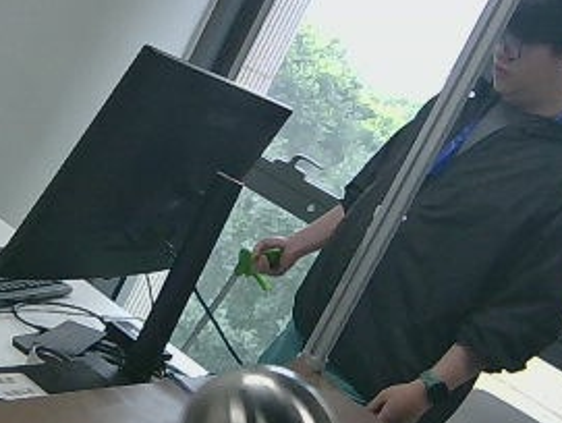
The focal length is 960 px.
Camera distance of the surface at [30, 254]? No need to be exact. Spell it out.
One thousand ninety-six millimetres
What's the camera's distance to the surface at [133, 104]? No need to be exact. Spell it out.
One thousand seventy-three millimetres
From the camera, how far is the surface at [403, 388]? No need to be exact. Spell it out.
One thousand six hundred sixty-five millimetres
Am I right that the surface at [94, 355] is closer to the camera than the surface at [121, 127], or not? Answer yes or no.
No
